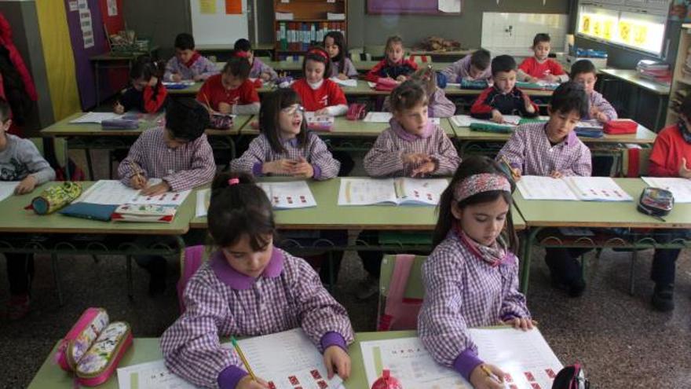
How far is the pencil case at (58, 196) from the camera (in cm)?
238.5
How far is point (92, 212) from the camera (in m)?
2.307
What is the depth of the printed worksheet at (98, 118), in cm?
397.1
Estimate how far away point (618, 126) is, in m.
3.744
